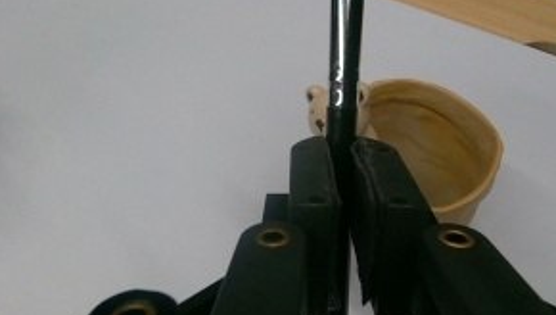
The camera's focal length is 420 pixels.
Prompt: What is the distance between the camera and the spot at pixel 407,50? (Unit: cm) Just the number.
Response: 32.5

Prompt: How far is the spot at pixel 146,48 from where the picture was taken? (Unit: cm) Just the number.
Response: 38.0

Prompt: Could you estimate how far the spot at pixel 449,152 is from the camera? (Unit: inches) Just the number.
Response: 8.8

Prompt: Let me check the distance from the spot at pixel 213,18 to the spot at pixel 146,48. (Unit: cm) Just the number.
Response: 6.7

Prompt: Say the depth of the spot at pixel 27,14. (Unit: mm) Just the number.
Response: 441

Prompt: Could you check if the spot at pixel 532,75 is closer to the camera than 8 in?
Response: no

